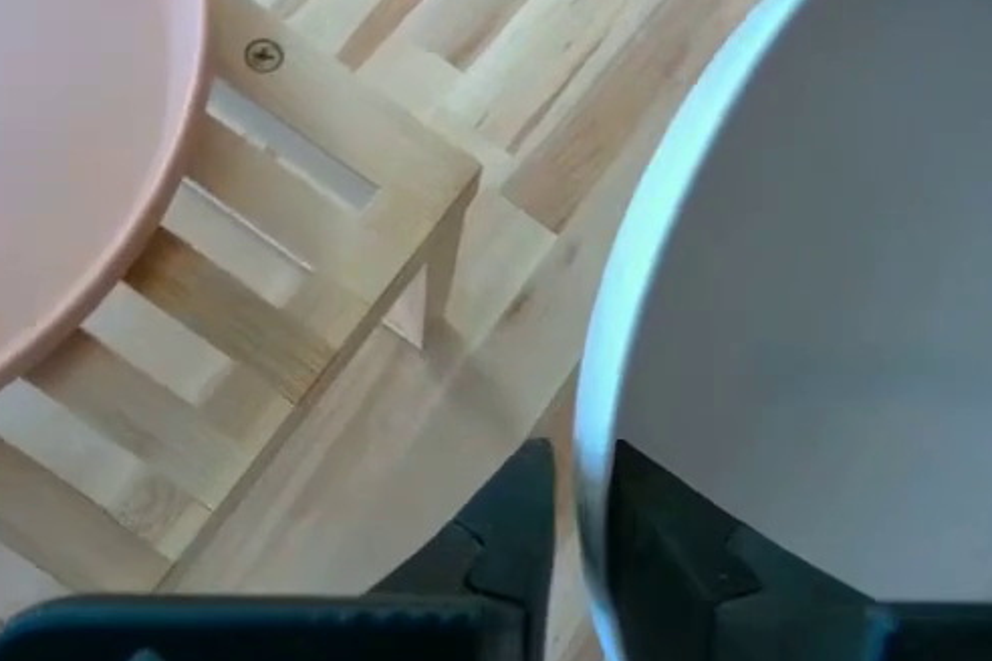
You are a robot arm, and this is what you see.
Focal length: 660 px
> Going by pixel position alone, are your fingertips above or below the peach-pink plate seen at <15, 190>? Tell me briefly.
In the photo, the fingertips are below the peach-pink plate seen at <15, 190>.
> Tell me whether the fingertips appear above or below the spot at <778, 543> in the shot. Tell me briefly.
The fingertips appear above the spot at <778, 543> in the shot.
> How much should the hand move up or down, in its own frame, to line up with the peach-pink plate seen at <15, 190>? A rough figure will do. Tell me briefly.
0.04 meters up.
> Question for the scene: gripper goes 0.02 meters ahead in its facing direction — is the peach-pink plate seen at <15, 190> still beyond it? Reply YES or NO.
YES
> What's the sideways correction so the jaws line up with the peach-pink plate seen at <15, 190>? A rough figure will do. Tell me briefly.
Roughly 0.12 meters left.
